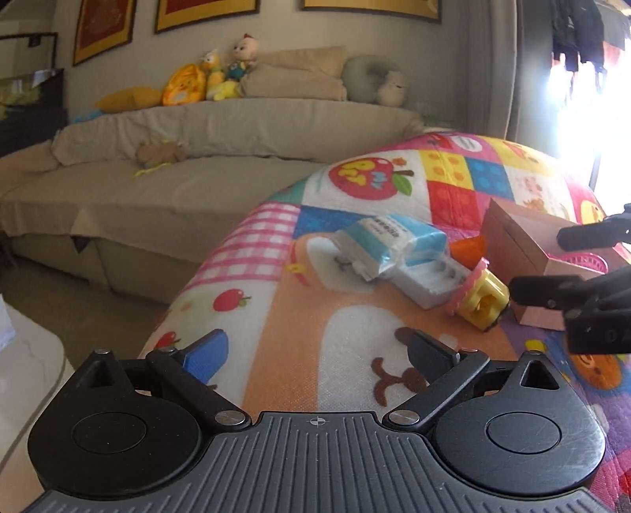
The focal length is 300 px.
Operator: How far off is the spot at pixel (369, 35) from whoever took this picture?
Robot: Approximately 110.1 centimetres.
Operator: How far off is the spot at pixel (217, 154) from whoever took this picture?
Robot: Approximately 124.6 centimetres.
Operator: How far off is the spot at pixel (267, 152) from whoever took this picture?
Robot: Approximately 120.0 centimetres.
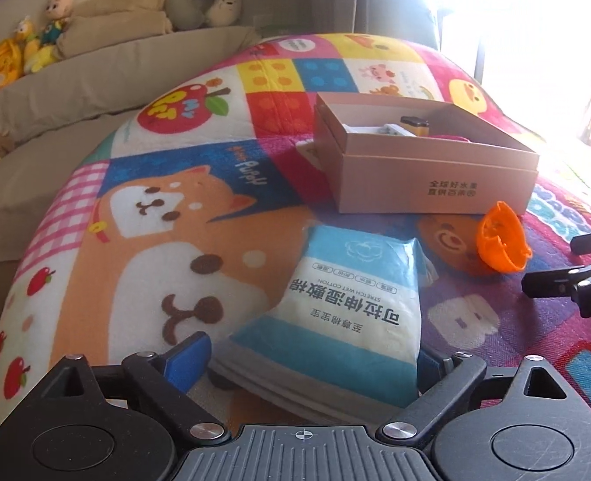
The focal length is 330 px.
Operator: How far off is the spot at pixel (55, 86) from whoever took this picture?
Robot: Approximately 90.2 centimetres.
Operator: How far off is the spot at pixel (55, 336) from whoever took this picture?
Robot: Approximately 15.4 centimetres.
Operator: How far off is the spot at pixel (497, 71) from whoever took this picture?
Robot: Approximately 208.8 centimetres.
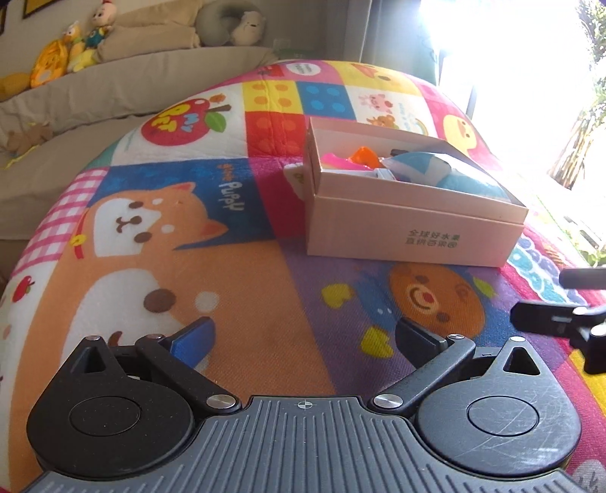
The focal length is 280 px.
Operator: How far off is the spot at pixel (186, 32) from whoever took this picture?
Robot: Approximately 84.4 centimetres.
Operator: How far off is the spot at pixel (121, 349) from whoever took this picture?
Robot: Approximately 8.3 centimetres.
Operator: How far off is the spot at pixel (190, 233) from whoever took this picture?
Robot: Approximately 23.1 centimetres.
